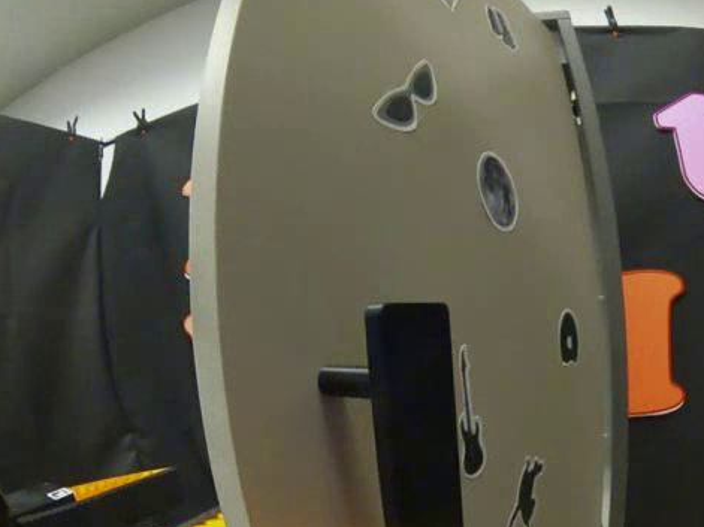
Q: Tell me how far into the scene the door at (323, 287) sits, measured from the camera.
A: ~15.8 centimeters
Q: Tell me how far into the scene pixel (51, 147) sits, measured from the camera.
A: ~134.2 centimeters
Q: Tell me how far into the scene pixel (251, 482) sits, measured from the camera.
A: ~12.3 centimeters
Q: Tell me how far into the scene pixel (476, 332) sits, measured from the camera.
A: ~22.8 centimeters
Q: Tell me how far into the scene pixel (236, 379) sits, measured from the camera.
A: ~12.9 centimeters
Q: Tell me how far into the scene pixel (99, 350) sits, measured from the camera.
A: ~127.4 centimeters
